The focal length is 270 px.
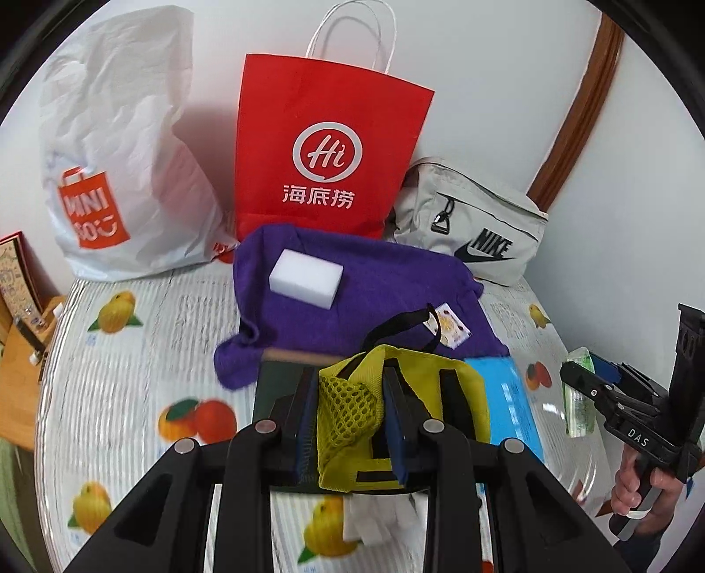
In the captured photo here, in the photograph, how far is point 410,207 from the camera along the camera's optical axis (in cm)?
42.6

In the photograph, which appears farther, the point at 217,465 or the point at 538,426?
the point at 538,426

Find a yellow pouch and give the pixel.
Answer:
[422, 396]

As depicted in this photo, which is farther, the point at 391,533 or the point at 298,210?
the point at 298,210

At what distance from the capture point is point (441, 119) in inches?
15.63

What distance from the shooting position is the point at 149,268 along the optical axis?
0.266m

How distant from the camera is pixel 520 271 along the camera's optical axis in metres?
0.484

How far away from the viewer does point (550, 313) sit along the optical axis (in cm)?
60.4

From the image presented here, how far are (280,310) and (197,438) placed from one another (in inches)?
6.91

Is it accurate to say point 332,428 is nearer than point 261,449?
No

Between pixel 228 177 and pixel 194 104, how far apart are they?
0.144 metres

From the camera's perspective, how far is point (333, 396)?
4.45 inches

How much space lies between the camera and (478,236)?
418 mm

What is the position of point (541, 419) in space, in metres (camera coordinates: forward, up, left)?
(0.315, -0.177, -0.301)

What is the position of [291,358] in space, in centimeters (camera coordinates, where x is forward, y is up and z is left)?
(22.2, -4.4, 4.8)

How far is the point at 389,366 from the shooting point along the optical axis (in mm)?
129

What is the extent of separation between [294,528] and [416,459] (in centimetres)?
20.2

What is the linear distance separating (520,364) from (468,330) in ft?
0.393
